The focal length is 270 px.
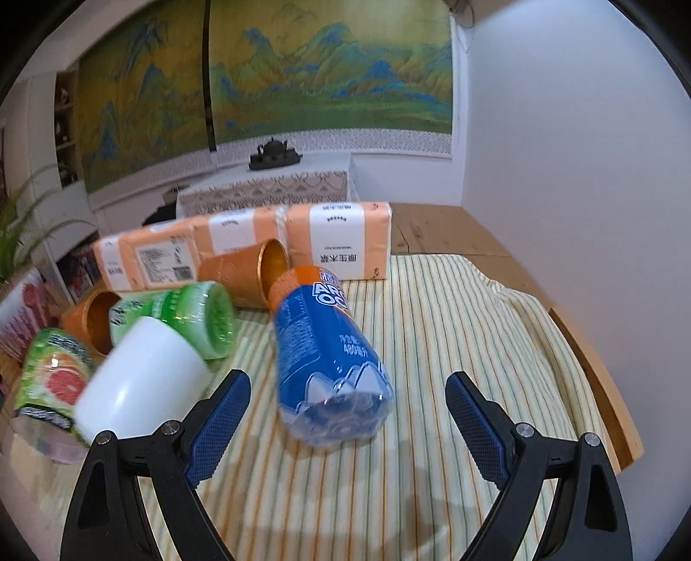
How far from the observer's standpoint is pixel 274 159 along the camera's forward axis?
1.030m

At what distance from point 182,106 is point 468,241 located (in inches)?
76.26

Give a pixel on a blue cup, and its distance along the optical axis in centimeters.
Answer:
[320,345], 14.3 centimeters

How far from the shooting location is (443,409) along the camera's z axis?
172 mm

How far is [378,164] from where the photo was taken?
1472 mm

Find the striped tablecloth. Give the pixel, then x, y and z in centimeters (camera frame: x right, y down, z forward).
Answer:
(432,337), at (7.8, 3.6, 23.3)

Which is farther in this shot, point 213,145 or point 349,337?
point 213,145

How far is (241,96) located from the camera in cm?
119.0

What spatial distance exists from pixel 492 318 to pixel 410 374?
0.119 m

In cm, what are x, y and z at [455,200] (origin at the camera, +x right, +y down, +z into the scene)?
(72.0, -64.8, 157.5)

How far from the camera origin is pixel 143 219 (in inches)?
63.90

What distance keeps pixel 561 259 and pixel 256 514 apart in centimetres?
101.5

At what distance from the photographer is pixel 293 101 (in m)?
1.238

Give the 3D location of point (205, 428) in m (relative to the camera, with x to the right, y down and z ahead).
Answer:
(-0.044, 0.041, 0.067)

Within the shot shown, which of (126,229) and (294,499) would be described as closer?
(294,499)

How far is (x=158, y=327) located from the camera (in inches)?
5.74

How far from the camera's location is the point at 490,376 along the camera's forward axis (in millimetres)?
191

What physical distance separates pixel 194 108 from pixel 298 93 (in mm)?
705

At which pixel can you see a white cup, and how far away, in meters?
(143, 380), 0.121 meters

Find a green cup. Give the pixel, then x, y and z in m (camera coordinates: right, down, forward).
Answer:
(190, 315), at (-0.117, 0.013, 0.175)

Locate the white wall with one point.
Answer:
[562,173]

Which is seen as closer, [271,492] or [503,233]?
[271,492]
